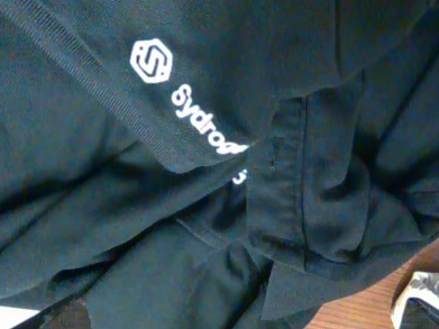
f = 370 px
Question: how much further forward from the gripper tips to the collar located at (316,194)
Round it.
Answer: 9 cm

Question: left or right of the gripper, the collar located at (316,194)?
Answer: right

